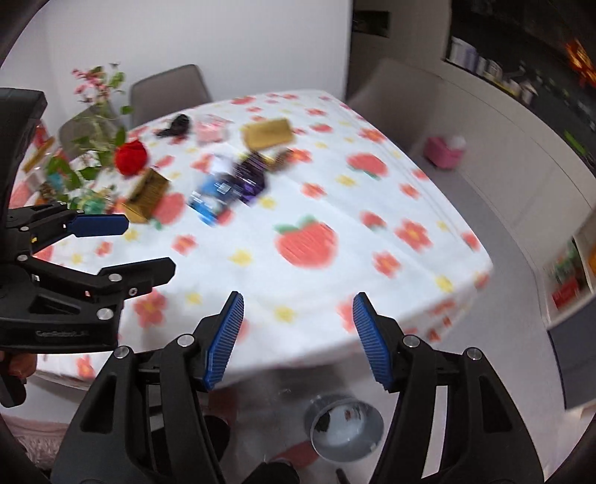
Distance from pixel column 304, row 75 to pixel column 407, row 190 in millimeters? The vector from pixel column 407, row 190 to pixel column 304, row 75 has a length of 1128 mm.
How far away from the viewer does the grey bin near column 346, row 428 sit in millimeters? The grey bin near column 346, row 428 is at a depth of 633 mm.
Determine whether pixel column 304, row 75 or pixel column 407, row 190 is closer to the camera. Comparing how far pixel column 304, row 75 and pixel column 407, row 190 are from the camera, the nearer is pixel column 407, row 190.
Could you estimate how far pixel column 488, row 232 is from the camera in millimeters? Pixel column 488, row 232 appears at a camera distance of 1225 mm.
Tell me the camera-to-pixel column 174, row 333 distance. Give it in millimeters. From the viewpoint of this photo, pixel column 174, row 333 is 220 mm away.
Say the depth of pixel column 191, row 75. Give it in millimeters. In camera coordinates, pixel column 191, row 75 has a depth of 837 mm.
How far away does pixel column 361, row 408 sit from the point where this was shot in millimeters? The distance between the lens and pixel column 361, row 408 is 677 mm.
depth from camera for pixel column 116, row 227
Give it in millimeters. From where the picture was taken, pixel column 116, row 227 is about 151 mm away.
